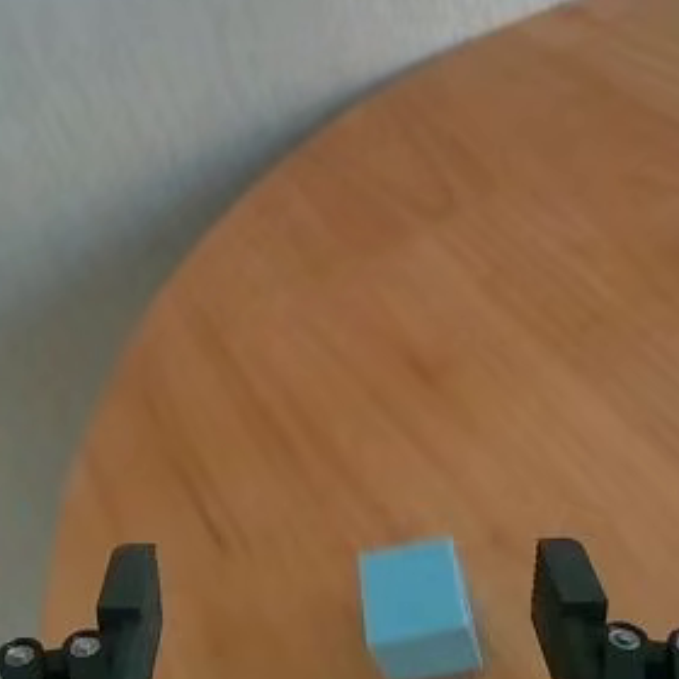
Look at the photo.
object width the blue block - 1.2 inches
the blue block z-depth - 10.9 inches
